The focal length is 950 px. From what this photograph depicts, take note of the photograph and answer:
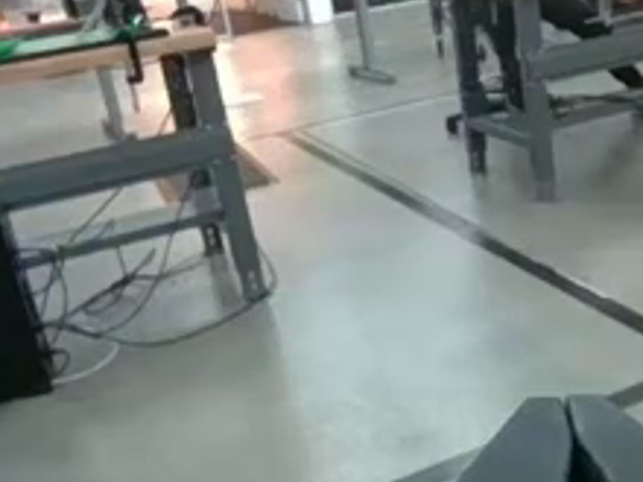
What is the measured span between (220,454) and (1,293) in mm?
831

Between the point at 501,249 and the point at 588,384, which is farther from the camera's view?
the point at 501,249

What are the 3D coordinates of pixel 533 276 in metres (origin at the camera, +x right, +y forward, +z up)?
(0.656, 2.863, -0.108)

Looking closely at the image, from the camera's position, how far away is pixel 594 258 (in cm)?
288.8

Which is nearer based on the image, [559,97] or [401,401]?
[401,401]

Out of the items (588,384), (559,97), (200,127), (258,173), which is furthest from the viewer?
(258,173)

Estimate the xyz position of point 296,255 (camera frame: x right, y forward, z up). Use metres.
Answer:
(-0.075, 3.441, -0.054)

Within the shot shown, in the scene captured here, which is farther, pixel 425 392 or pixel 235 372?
pixel 235 372

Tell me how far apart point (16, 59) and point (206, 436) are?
110.1 cm

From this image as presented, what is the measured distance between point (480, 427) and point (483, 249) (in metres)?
1.150

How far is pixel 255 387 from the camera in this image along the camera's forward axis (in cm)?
252.9

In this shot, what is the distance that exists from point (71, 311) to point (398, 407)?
1459 millimetres

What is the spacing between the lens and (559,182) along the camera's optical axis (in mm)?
3667

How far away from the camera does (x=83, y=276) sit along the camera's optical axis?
11.828ft

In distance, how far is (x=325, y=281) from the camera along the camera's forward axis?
10.307 ft

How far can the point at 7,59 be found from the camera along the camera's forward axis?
2.645 m

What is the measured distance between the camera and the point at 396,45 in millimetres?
6045

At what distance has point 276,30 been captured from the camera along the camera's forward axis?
248.92 inches

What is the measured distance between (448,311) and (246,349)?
586mm

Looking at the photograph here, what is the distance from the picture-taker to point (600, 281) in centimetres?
270.8

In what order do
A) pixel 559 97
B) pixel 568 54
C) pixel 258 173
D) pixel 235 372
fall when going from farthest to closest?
pixel 258 173, pixel 559 97, pixel 568 54, pixel 235 372

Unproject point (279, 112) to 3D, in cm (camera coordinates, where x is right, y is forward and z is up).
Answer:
(-20.5, 526.8, 69.2)

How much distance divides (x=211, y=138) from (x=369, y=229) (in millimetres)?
848
